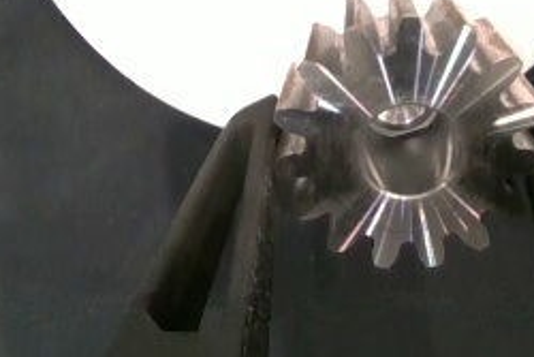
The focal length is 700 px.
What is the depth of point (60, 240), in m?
0.181
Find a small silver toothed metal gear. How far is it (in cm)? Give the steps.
Pixel: (406, 114)
Edges: (329, 242), (477, 19)
Size in pixels = √((477 - 329)² + (242 - 19)²) = 268 px
Actual size ≈ 4.4 cm
Depth = focal length · actual size / size in pixels = 700 · 4.4 / 268 = 11.5 cm
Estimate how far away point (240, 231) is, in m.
0.090
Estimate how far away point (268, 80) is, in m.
0.156
